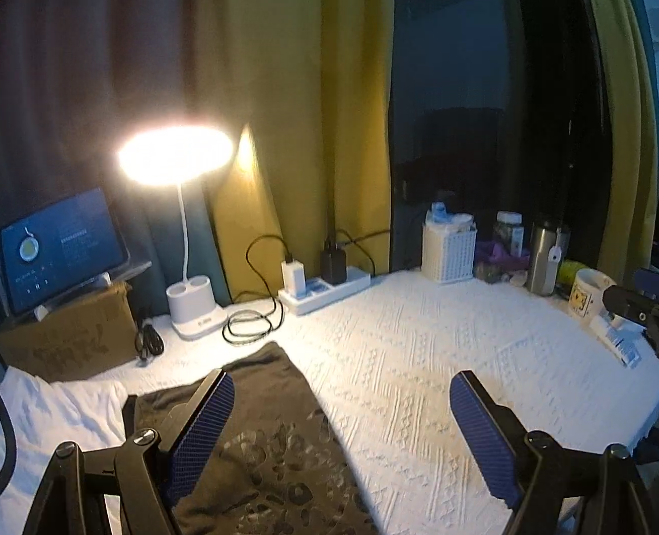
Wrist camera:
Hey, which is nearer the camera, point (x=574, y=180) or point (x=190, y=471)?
point (x=190, y=471)
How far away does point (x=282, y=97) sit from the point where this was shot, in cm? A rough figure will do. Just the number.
46
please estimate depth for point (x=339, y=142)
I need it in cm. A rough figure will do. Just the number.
54
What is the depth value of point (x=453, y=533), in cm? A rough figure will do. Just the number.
19
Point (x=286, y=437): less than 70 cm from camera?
Yes.
